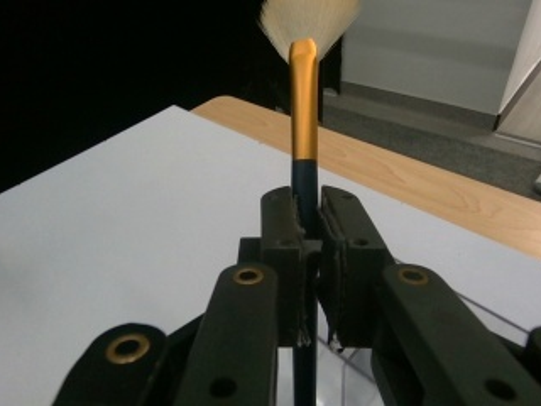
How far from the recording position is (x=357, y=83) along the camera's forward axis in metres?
1.85

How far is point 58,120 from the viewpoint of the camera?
2.877ft

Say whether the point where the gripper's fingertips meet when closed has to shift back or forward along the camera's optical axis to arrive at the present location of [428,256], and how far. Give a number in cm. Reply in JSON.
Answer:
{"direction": "forward", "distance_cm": 20.2}

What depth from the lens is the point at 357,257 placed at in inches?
2.98

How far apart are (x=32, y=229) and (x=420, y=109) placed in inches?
65.20

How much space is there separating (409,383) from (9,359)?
0.33 meters

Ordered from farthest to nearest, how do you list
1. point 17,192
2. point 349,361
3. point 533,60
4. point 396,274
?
point 533,60 → point 17,192 → point 349,361 → point 396,274

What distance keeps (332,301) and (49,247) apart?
38.3cm

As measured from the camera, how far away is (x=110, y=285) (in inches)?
13.05

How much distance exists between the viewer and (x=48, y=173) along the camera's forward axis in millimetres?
480

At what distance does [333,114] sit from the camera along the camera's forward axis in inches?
70.13

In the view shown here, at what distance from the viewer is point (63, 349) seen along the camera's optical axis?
29.0cm

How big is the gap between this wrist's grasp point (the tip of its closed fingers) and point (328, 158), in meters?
0.37

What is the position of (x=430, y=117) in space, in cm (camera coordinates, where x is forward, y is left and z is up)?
(166.3, -72.7, 38.9)

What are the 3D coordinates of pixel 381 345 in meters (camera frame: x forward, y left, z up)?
(0.072, -0.022, -0.028)

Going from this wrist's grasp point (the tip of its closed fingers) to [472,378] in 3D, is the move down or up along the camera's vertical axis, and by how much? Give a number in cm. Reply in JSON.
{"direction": "down", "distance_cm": 1.6}

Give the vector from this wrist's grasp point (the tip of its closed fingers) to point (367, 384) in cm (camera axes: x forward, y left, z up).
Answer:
(11.8, -5.2, -10.8)

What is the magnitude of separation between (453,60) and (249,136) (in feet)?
4.35

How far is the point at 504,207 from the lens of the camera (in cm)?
37.1

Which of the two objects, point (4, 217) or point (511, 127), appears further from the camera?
point (511, 127)

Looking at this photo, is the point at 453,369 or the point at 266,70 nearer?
the point at 453,369

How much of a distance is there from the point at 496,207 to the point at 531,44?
5.025 ft

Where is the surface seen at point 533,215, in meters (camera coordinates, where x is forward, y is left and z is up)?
(0.357, -0.258, -0.012)

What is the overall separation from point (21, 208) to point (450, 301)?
0.49 metres

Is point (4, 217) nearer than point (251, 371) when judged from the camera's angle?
No

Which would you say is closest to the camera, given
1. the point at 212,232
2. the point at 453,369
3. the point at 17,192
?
the point at 453,369

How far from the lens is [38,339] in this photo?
0.978 ft
